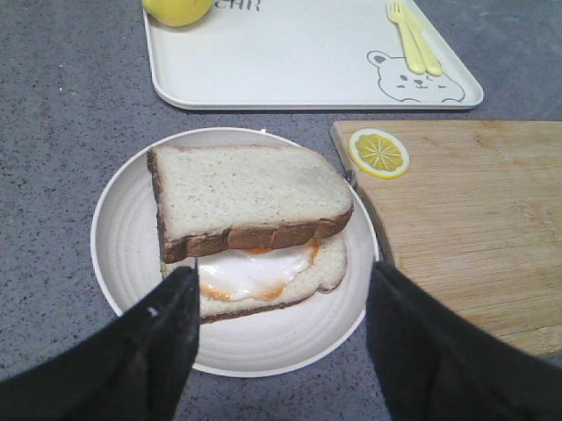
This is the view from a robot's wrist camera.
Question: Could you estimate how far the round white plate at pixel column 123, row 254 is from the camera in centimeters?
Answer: 28.8 centimeters

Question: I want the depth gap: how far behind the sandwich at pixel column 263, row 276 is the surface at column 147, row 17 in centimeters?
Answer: 16.4 centimeters

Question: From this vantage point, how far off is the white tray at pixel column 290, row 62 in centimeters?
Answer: 47.9 centimeters

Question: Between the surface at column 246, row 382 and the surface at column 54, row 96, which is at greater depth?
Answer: the surface at column 54, row 96

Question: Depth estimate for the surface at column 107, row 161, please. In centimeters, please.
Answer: 34.3 centimeters

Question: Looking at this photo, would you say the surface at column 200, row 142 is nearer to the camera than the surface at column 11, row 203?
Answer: no

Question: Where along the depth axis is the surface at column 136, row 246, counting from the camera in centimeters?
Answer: 29.9 centimeters

